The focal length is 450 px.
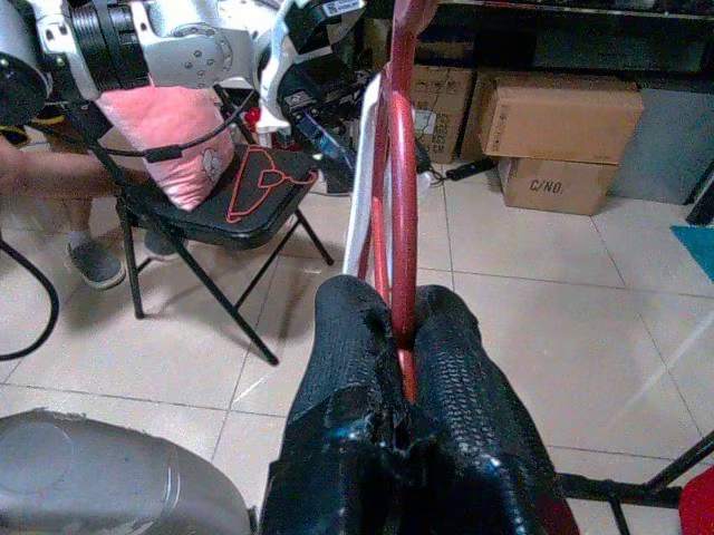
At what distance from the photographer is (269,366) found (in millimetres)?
1062

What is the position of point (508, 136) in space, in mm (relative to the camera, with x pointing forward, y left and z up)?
(1411, -480, 393)

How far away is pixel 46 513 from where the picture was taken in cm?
28.3

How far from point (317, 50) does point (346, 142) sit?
6.2 centimetres

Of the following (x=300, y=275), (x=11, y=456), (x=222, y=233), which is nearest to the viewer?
(x=11, y=456)

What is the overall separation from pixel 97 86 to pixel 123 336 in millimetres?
925

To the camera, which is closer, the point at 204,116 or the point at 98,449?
the point at 98,449

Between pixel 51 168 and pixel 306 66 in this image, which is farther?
pixel 51 168

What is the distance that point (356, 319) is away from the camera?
7.6cm

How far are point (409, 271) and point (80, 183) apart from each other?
111.3 cm

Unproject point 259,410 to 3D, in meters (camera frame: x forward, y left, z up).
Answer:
(0.988, 0.215, -0.333)

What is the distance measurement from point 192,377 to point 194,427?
0.12 metres

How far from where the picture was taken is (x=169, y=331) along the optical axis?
1.11 metres

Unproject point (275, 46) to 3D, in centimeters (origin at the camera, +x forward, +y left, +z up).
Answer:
(29.8, 5.4, 14.4)

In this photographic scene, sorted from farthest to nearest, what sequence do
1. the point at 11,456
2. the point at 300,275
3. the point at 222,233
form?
the point at 300,275
the point at 222,233
the point at 11,456

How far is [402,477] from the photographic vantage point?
0.06 metres

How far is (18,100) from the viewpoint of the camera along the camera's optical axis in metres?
0.30

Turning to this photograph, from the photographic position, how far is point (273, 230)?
90.6cm

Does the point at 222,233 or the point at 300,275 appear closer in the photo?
the point at 222,233

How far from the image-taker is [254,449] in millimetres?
936

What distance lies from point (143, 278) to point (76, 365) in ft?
0.94

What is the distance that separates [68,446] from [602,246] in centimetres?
141.2

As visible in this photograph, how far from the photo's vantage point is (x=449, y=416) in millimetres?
61
